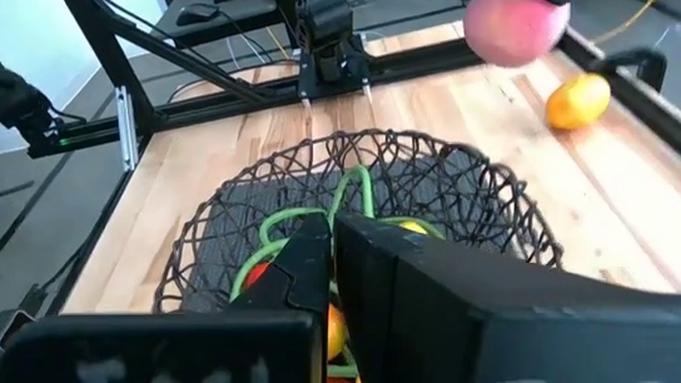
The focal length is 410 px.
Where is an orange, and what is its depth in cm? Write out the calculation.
Pixel: (578, 100)
Opposite edges: (567, 82), (588, 124)
Apparent size = sqrt((588 - 567)**2 + (124 - 82)**2) = 47 px
Real size ~ 5.7 cm
Depth = focal length * real size / apparent size = 410 * 5.7 / 47 = 49.7 cm
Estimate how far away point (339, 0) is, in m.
0.611
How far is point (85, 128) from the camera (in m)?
0.831
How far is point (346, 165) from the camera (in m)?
0.469
